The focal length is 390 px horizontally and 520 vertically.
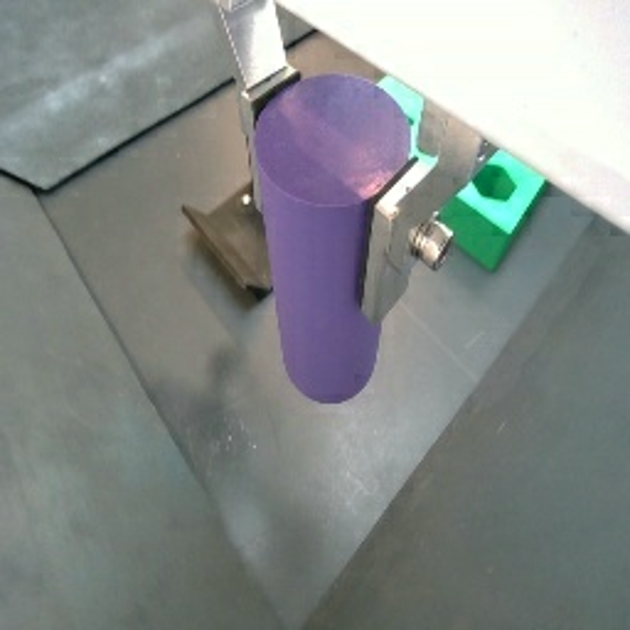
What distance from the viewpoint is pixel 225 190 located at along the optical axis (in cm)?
50.3

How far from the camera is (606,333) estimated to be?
1.045 ft

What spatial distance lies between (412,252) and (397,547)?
23.0 centimetres

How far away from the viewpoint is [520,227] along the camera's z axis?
460 mm

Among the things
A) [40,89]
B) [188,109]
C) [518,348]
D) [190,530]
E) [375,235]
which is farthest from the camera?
[188,109]

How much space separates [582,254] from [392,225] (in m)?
0.436

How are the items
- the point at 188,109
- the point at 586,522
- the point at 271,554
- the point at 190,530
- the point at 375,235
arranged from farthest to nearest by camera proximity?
the point at 188,109, the point at 271,554, the point at 190,530, the point at 586,522, the point at 375,235

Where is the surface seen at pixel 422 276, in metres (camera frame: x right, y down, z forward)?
(0.131, -0.033, 0.439)

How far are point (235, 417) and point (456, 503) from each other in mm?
201

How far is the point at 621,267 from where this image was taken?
372 millimetres

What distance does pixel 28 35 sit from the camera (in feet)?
1.621

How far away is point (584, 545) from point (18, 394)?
0.385 meters

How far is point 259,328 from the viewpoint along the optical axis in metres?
0.411

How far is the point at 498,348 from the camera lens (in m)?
0.399

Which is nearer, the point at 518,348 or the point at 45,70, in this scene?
the point at 518,348

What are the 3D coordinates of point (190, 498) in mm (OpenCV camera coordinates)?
(-96, 113, 315)

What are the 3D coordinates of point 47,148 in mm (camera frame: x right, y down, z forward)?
(-343, -164, 501)

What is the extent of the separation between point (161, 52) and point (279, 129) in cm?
53.7

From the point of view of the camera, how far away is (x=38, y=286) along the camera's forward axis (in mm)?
378

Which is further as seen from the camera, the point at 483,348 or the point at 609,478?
the point at 483,348

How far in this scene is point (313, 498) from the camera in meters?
0.335

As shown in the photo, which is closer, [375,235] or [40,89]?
[375,235]

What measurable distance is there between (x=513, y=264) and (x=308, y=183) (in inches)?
16.17
